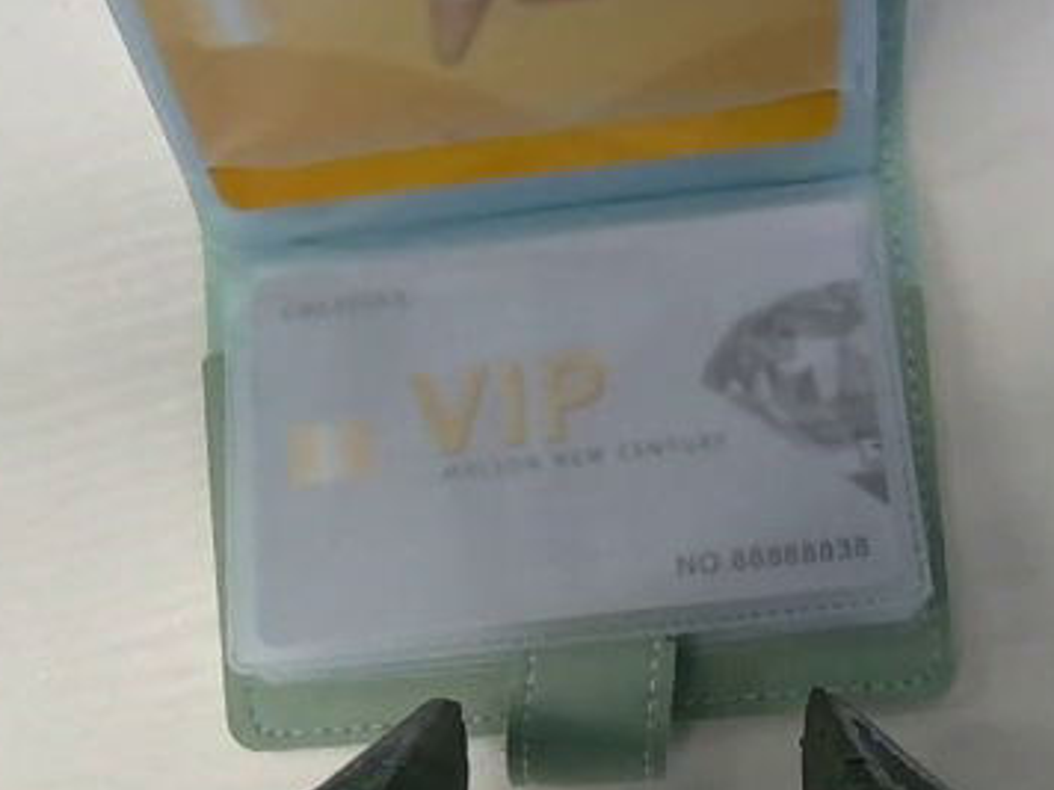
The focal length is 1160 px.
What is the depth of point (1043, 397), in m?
0.17
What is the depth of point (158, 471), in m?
0.17
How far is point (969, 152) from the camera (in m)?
0.17
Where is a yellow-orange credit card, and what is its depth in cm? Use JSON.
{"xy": [374, 22], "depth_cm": 14.2}
